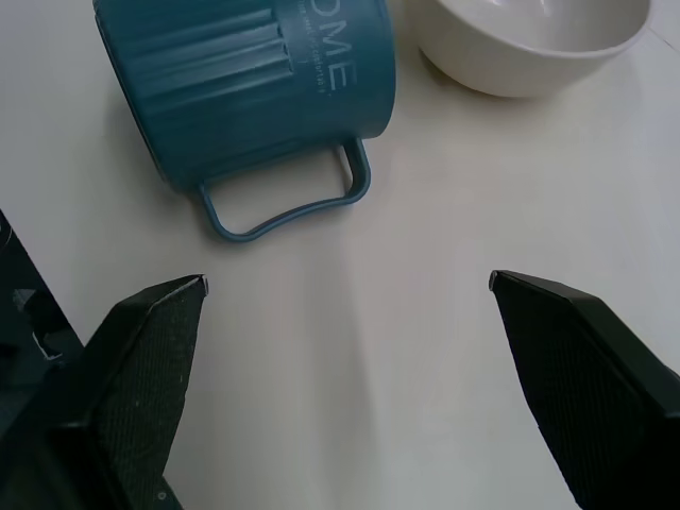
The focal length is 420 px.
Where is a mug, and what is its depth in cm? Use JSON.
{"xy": [237, 85], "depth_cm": 14.7}
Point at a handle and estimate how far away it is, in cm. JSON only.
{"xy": [359, 167], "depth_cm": 19.7}
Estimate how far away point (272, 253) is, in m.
0.200
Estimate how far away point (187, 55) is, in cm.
14.1
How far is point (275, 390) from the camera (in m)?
0.184
